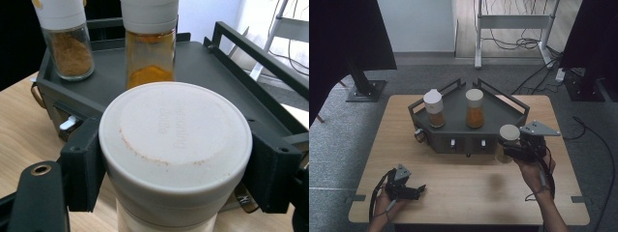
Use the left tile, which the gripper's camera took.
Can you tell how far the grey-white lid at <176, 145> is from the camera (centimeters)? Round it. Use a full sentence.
The range from the camera to the grey-white lid at <176, 145> is 7 centimeters.
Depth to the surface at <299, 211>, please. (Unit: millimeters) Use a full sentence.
From the viewpoint of this photo, the surface at <299, 211> is 67 millimeters away.
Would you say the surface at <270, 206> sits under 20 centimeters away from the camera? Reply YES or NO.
YES.
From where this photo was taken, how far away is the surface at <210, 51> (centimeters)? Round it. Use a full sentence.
From where the picture was taken, the surface at <210, 51> is about 39 centimeters away.
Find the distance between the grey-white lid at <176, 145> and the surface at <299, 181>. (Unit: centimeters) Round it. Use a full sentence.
distance from the grey-white lid at <176, 145> to the surface at <299, 181> is roughly 4 centimeters
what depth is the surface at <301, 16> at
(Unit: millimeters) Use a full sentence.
From where the picture was taken, the surface at <301, 16> is about 2009 millimeters away.
